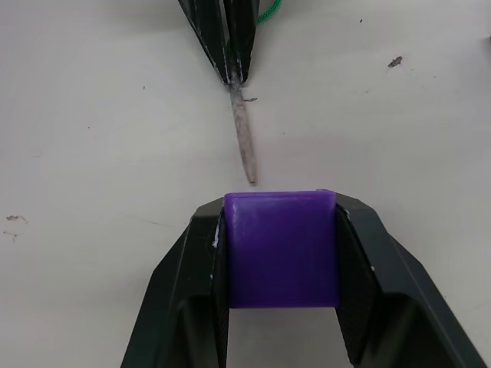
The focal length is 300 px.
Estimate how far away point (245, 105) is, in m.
0.116
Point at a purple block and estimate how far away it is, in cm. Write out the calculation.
Location: (280, 233)
Opposite edges: (279, 192), (283, 307)
Size in pixels = sqrt((283 - 279)**2 + (307 - 192)**2) = 115 px
Physical size ~ 2.9 cm
Depth = focal length * physical size / size in pixels = 300 * 2.9 / 115 = 7.6 cm
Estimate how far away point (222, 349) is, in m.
0.067
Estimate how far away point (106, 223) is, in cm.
10.4
